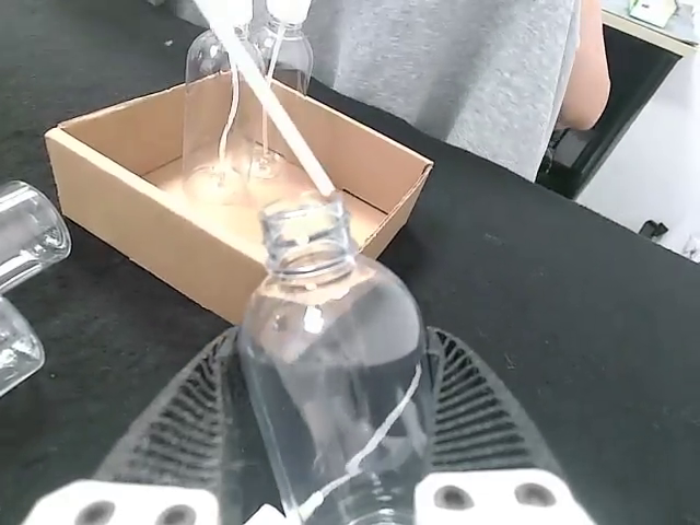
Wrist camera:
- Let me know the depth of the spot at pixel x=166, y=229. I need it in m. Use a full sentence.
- The z-distance from the camera to the spot at pixel x=166, y=229 is 0.230 m.
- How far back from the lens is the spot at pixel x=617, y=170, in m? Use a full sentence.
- By my estimate, the spot at pixel x=617, y=170 is 1.336 m from the camera.
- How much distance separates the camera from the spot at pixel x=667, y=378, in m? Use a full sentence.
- From where the picture was taken, the spot at pixel x=667, y=378 is about 0.284 m away.
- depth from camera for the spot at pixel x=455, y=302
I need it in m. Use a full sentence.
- The spot at pixel x=455, y=302 is at a depth of 0.286 m.
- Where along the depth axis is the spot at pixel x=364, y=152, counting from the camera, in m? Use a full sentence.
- Along the camera's viewing axis, the spot at pixel x=364, y=152 is 0.314 m out.
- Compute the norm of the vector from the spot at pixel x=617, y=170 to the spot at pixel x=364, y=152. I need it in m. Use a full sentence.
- The segment joining the spot at pixel x=617, y=170 and the spot at pixel x=364, y=152 has a length of 1.260 m.
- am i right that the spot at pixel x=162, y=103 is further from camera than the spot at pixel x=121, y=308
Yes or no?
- yes
